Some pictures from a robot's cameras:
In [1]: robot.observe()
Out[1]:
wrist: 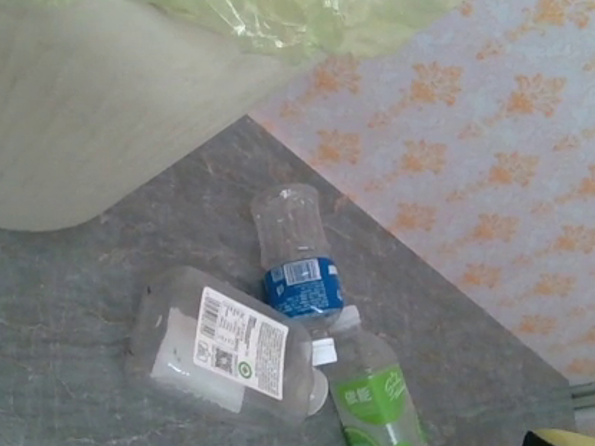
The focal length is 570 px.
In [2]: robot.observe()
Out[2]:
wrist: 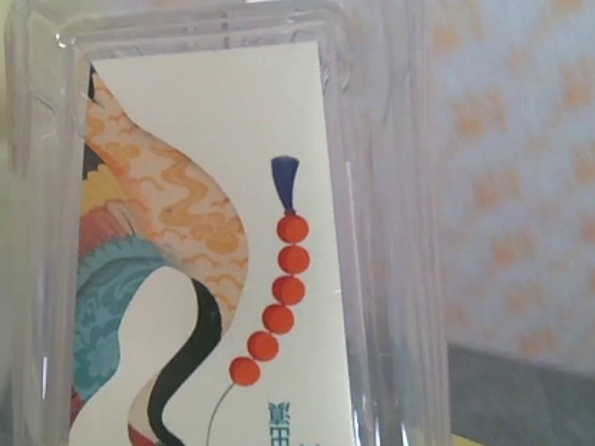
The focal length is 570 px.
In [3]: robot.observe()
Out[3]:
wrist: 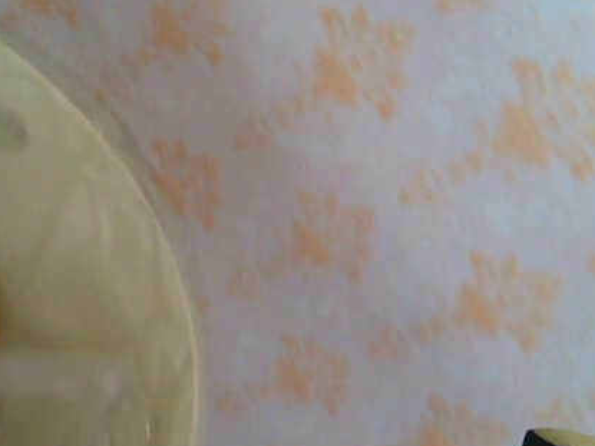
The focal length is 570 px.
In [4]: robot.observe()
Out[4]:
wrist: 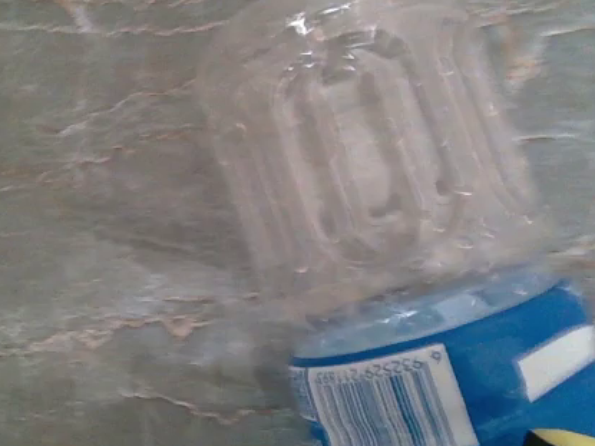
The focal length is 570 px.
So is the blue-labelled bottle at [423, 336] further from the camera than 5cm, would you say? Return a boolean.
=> true
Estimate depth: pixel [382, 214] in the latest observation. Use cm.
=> 16.9
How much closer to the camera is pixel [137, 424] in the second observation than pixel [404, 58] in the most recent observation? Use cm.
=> 10.8
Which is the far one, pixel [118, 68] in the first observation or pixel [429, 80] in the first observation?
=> pixel [429, 80] in the first observation
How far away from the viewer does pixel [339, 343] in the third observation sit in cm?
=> 34.1
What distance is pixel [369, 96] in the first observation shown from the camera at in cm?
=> 58.9
